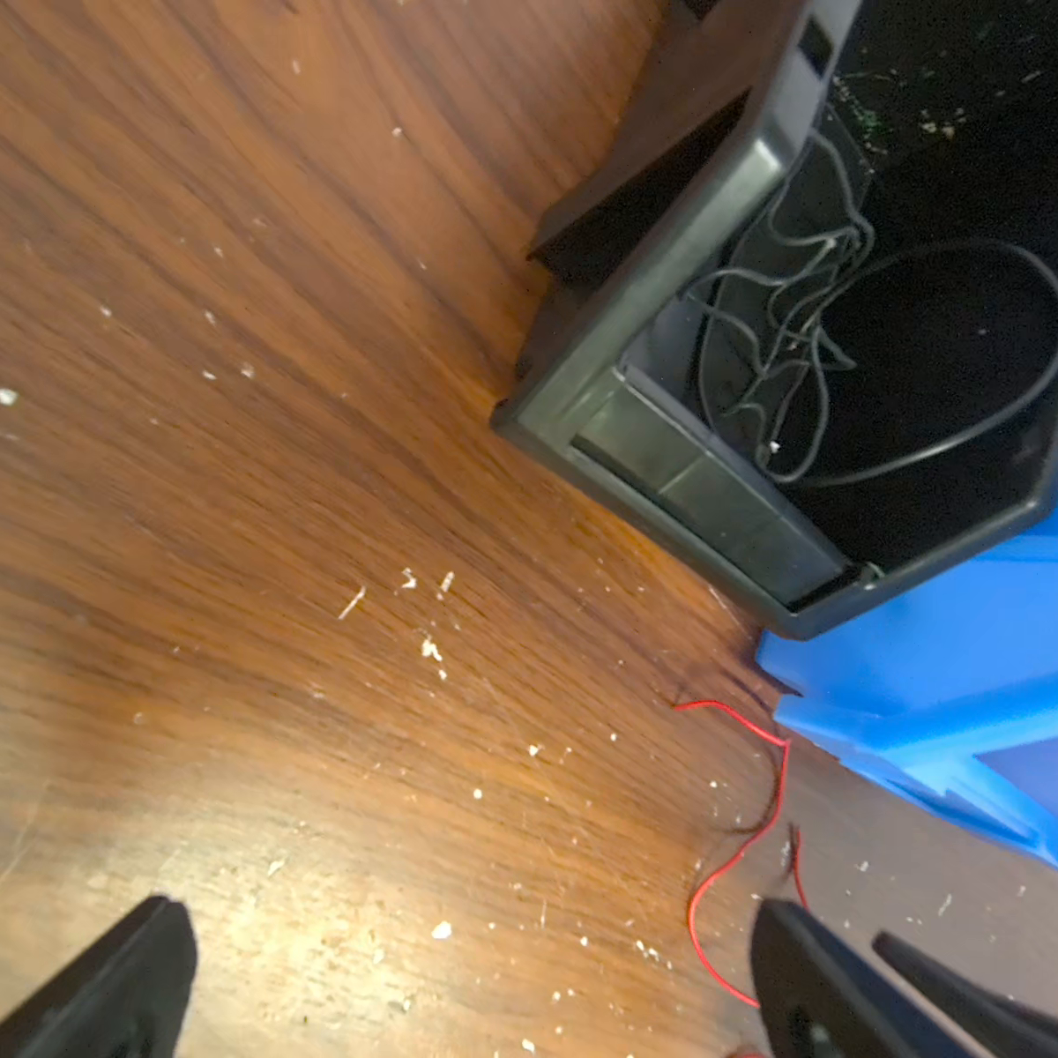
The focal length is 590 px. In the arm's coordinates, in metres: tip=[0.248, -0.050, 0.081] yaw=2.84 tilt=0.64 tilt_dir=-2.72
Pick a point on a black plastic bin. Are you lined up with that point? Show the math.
Black plastic bin: at (941, 137)
Going straight down, the gripper lands at: (342, 774)
Error right in the image ≈ 0.198 m
Error up in the image ≈ 0.180 m
Image right, in the arm's axes = (cos(yaw), sin(yaw)) = (cos(2.84), sin(2.84)) = (-0.955, 0.297)
Image up, in the arm's axes = (-sin(yaw), cos(yaw)) = (-0.297, -0.955)
Move = error right × image right + error up × image up = 0.198 × (-0.955, 0.297) + 0.180 × (-0.297, -0.955) = (-0.243, -0.113) m
New position = tip + move = (0.248, -0.050) + (-0.243, -0.113) = (0.005, -0.163) m
Distance to move = √((-0.243)² + (-0.113)²) = 0.268 m
Lined up (within 0.02 m)? 0.268 ≥ 0.02, so no
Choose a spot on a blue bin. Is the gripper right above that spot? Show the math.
Blue bin: at (1029, 670)
Going straight down, the gripper lands at: (342, 774)
Error right in the image ≈ 0.142 m
Error up in the image ≈ 0.025 m
Image right, in the arm's axes = (cos(yaw), sin(yaw)) = (cos(2.84), sin(2.84)) = (-0.955, 0.297)
Image up, in the arm's axes = (-sin(yaw), cos(yaw)) = (-0.297, -0.955)
Move = error right × image right + error up × image up = 0.142 × (-0.955, 0.297) + 0.025 × (-0.297, -0.955) = (-0.143, 0.018) m
New position = tip + move = (0.248, -0.050) + (-0.143, 0.018) = (0.105, -0.032) m
Distance to move = √((-0.143)² + 0.018²) = 0.144 m
Lined up (within 0.02 m)? 0.144 ≥ 0.02, so no
